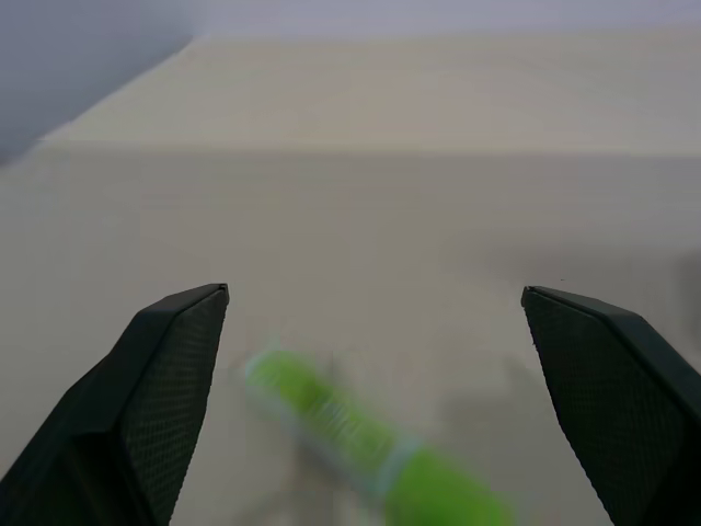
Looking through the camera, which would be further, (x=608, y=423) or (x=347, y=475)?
(x=347, y=475)

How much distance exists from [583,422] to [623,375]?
0.015 metres

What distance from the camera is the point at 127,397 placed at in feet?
0.195

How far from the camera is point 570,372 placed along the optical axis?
84 millimetres

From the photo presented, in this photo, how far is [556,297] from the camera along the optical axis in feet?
0.294

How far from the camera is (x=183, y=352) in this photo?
7.7 cm

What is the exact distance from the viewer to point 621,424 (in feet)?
0.226

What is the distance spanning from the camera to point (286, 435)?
15.8 cm

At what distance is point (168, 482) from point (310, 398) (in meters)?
0.102

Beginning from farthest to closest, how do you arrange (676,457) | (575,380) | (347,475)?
(347,475)
(575,380)
(676,457)

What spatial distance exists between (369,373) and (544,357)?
0.298ft

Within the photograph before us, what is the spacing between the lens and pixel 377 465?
0.491ft

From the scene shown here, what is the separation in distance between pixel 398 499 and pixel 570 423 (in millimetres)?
80

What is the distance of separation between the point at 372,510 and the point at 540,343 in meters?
0.085

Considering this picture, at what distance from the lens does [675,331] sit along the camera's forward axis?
181mm

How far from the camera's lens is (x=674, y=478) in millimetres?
60

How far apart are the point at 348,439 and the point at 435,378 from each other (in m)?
0.041

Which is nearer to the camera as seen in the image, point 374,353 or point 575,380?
point 575,380

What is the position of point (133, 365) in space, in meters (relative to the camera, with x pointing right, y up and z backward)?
(-0.032, -0.015, -0.063)

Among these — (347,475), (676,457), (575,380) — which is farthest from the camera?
(347,475)

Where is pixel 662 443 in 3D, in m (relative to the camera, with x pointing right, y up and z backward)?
(0.045, -0.026, -0.061)

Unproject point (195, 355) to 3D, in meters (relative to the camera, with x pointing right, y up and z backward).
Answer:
(-0.030, -0.017, -0.083)

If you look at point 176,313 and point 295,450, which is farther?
point 295,450
